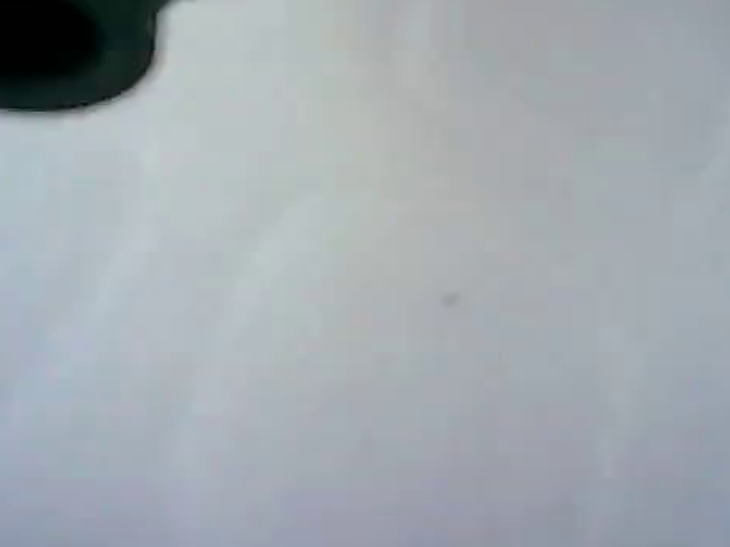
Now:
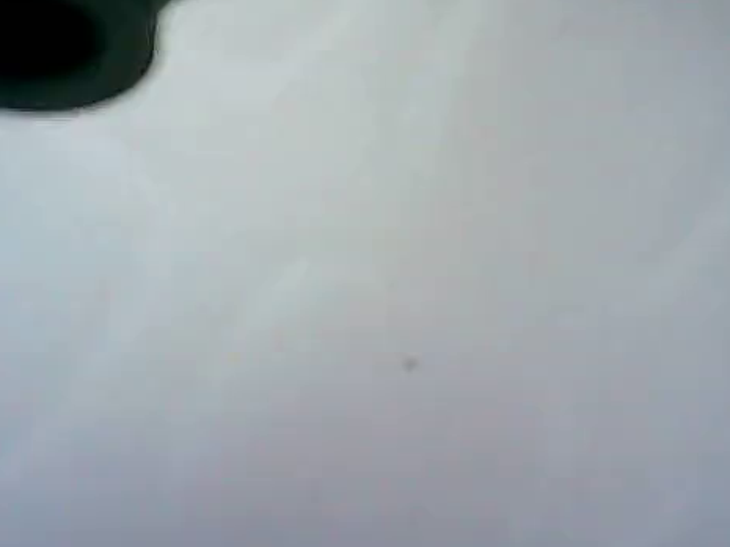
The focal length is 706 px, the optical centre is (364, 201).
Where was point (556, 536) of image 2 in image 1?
[594, 486]
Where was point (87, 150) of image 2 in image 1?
[72, 158]
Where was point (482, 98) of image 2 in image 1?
[523, 63]
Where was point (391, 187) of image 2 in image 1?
[414, 175]
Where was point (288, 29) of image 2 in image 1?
out of view
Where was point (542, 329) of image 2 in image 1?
[588, 310]
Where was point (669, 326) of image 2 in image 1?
out of view
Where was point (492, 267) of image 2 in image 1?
[532, 252]
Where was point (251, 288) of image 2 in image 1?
[270, 285]
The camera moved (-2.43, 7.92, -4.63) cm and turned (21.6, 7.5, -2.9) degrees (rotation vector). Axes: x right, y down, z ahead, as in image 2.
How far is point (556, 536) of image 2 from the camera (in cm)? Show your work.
Same point in image 1: (594, 486)
Lens distortion: small
With the camera's turn undone = (594, 486) rotated by (-21.6, -7.5, 2.9) degrees = (517, 865)
Parallax in y = 865 − 536 = 329 px
Pixels from centre = 865 − 201 = 664 px
Depth = (focal length × move down − pixels from centre × move ahead) / parallax = (706 × 7.92 − 664 × (-4.63)) / 329 = (5591.52 − (-3074.32)) / 329 = 8665.84 / 329 = 26.3 cm
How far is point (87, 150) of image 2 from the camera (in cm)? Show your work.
Same point in image 1: (72, 158)
Lens distortion: small
With the camera's turn undone = (72, 158) rotated by (-21.6, -7.5, 2.9) degrees = (-66, 419)
Parallax in y = 419 − 150 = 269 px
Pixels from centre = 419 − 201 = 218 px
Depth = (focal length × move down − pixels from centre × move ahead) / parallax = (706 × 7.92 − 218 × (-4.63)) / 269 = (5591.52 − (-1009.34)) / 269 = 6600.86 / 269 = 24.5 cm
